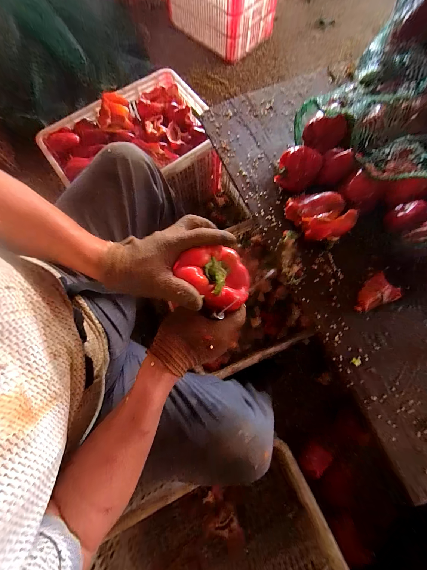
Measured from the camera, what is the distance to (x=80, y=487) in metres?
0.248

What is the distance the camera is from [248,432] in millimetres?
328

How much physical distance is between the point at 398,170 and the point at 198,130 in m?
0.569

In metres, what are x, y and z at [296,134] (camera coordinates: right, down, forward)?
(0.210, -0.379, 0.554)

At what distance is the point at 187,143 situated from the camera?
2.341 feet

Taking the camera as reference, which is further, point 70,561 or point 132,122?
point 132,122

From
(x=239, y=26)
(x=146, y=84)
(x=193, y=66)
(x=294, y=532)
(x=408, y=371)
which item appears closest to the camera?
(x=408, y=371)

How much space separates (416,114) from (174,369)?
0.748 m

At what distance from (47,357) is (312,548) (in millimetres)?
817

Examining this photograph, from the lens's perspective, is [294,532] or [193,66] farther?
[193,66]

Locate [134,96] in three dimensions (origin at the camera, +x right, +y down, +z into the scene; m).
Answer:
(-0.270, -0.648, 0.754)

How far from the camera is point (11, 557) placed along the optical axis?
0.538 feet

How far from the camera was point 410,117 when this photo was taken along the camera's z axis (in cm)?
50.7

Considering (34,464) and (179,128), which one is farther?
(179,128)

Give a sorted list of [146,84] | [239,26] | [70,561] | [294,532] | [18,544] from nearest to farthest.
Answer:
[18,544]
[70,561]
[294,532]
[146,84]
[239,26]

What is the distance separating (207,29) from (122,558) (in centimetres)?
208.7

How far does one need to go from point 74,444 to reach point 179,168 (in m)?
0.692

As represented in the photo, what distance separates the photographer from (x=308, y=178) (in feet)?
1.748

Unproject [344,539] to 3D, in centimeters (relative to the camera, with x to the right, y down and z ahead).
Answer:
(35.3, 68.4, 59.1)

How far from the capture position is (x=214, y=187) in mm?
853

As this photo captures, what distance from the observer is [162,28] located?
119.1 cm

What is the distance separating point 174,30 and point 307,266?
1.540 m

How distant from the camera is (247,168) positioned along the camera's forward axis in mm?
574
